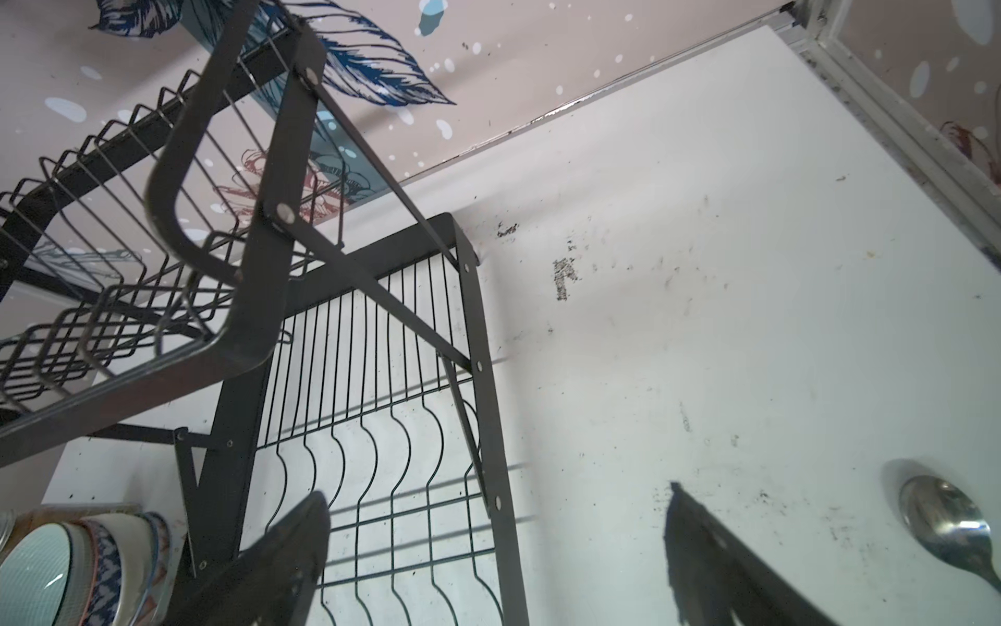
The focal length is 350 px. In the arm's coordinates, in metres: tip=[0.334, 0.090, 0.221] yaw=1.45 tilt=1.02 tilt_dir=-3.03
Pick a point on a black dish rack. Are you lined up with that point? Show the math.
Black dish rack: at (325, 363)
Spot straight below the gripper: (592, 513)
Error right in the image ≈ -0.280 m
Error up in the image ≈ 0.145 m
Image right, in the arm's axes = (cos(yaw), sin(yaw)) = (cos(1.45), sin(1.45)) = (0.121, 0.993)
Image up, in the arm's axes = (-sin(yaw), cos(yaw)) = (-0.993, 0.121)
Move = error right × image right + error up × image up = -0.280 × (0.121, 0.993) + 0.145 × (-0.993, 0.121) = (-0.178, -0.260) m
Goal = tip + move = (0.334, 0.090) + (-0.178, -0.260) = (0.156, -0.170) m
Length of the move = √((-0.178)² + (-0.260)²) = 0.315 m
Lined up (within 0.02 m)? 0.315 ≥ 0.02, so no
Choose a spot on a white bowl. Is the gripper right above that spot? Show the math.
White bowl: at (126, 527)
Spot straight below the gripper: (592, 513)
Error right in the image ≈ -0.387 m
Error up in the image ≈ -0.005 m
Image right, in the arm's axes = (cos(yaw), sin(yaw)) = (cos(1.45), sin(1.45)) = (0.121, 0.993)
Image up, in the arm's axes = (-sin(yaw), cos(yaw)) = (-0.993, 0.121)
Move = error right × image right + error up × image up = -0.387 × (0.121, 0.993) + (-0.005) × (-0.993, 0.121) = (-0.042, -0.385) m
Goal = tip + move = (0.334, 0.090) + (-0.042, -0.385) = (0.292, -0.295) m
Length of the move = √((-0.042)² + (-0.385)²) = 0.387 m
Lined up (within 0.02 m)? 0.387 ≥ 0.02, so no
